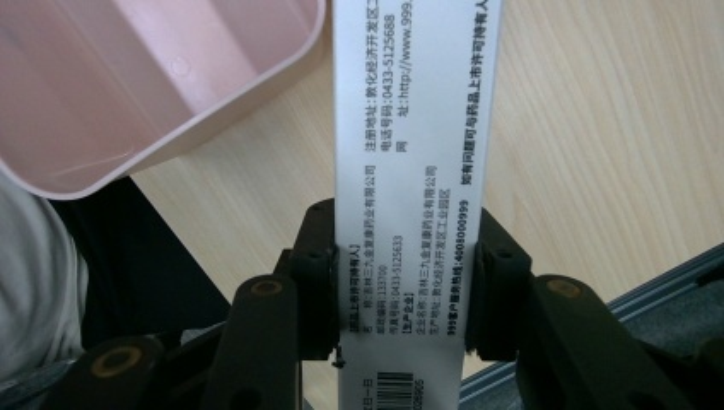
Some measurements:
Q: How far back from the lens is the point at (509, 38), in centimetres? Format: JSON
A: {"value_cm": 27.9}
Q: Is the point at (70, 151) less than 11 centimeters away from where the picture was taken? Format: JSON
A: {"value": false}
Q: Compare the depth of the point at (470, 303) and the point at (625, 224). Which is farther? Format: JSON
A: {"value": "point at (625, 224)"}
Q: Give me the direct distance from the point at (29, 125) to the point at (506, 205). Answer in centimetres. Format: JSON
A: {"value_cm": 31.8}
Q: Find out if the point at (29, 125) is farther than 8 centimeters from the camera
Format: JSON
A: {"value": true}
